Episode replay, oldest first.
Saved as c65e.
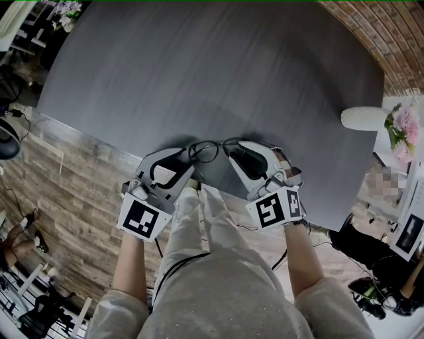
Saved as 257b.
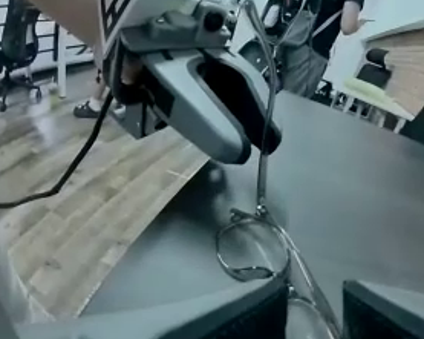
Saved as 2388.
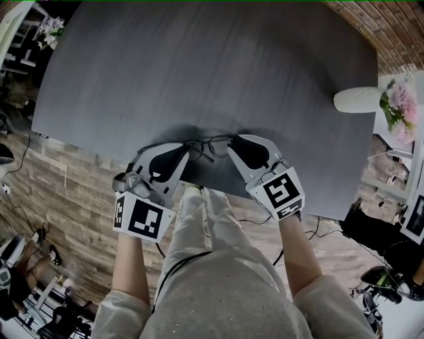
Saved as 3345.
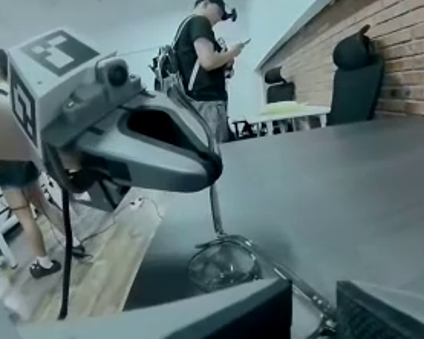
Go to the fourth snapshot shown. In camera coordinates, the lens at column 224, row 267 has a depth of 7.7 inches.
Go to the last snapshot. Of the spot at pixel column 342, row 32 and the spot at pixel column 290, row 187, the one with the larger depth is the spot at pixel column 342, row 32.
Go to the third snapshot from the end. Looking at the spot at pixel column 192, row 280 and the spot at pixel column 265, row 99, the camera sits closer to the spot at pixel column 192, row 280.
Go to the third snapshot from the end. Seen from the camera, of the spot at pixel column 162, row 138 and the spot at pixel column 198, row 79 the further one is the spot at pixel column 162, row 138.
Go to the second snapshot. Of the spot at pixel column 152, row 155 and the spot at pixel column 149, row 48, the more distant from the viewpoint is the spot at pixel column 152, row 155.
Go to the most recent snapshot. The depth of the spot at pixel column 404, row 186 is 8.3 inches.
